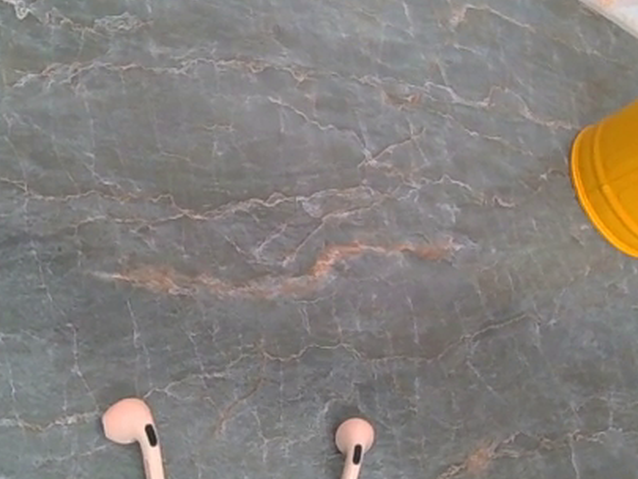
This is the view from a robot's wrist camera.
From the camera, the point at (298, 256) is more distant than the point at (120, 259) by 3.9 centimeters.
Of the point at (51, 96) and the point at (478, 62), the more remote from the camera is the point at (478, 62).
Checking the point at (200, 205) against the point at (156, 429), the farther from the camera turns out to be the point at (200, 205).
